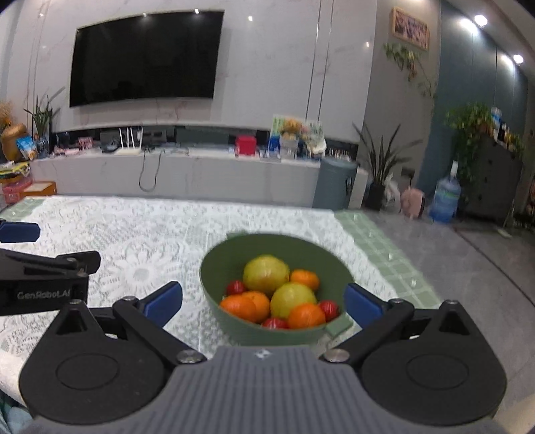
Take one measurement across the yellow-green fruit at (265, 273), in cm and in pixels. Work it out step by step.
Real span ≈ 6.7 cm
Edge pixels: (243, 268), (288, 279)
Apparent span = sqrt((288 - 243)^2 + (279 - 268)^2) = 46 px
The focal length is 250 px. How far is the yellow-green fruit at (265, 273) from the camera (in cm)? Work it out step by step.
Depth = focal length * real span / apparent span = 250 * 6.7 / 46 = 36.4 cm
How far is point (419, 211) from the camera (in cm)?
184.9
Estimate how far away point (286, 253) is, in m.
0.390
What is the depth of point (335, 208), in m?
1.603
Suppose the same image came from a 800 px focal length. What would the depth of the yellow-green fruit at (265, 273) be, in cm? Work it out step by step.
Depth = focal length * real span / apparent span = 800 * 6.7 / 46 = 116.5 cm
